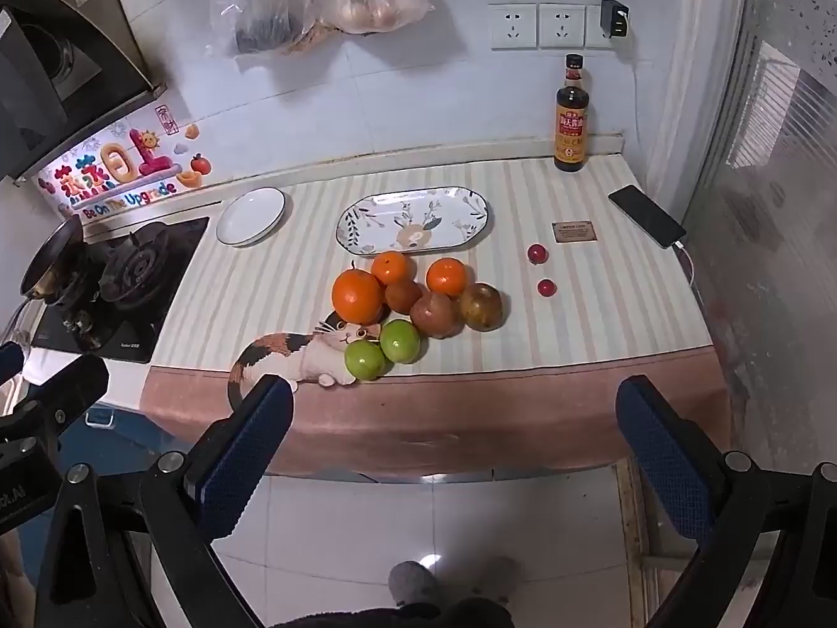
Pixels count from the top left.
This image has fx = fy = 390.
Weighing the small card seen at [567, 232] against the round white plate seen at [252, 215] for camera distance, the nearer is the small card.
The distance between the lens and the phone seen at [647, 215] is 66 cm.
Going straight from the phone seen at [647, 215] to the small card seen at [567, 232] covers 17 cm.
The distance separating the soy sauce bottle seen at [574, 99] and the round white plate seen at [252, 215] is roughly 72 cm.
